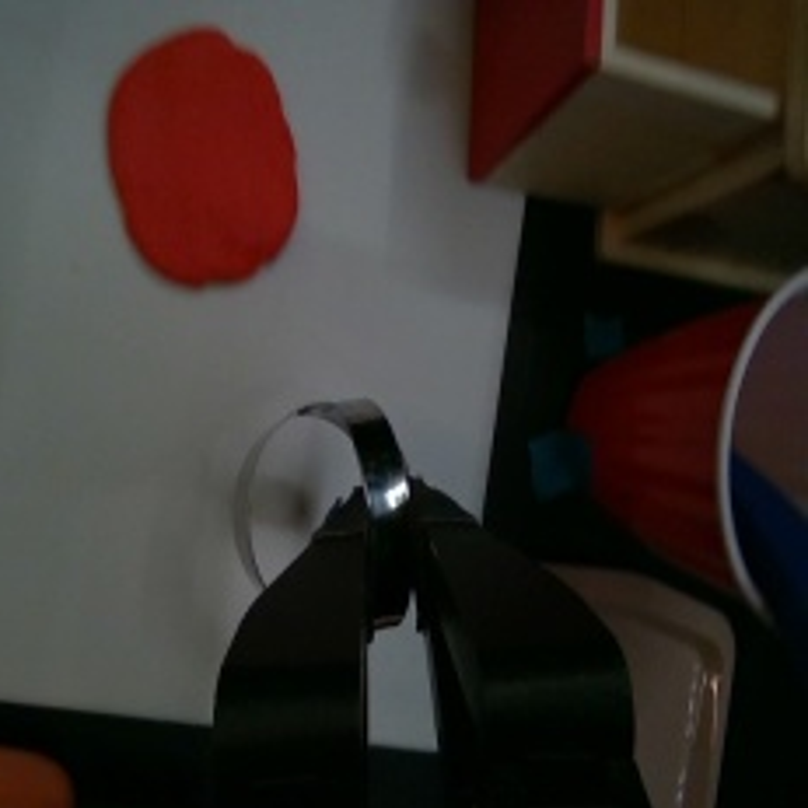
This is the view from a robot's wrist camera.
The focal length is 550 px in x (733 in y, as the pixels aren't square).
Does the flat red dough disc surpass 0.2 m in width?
no
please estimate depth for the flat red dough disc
Approximately 0.217 m.
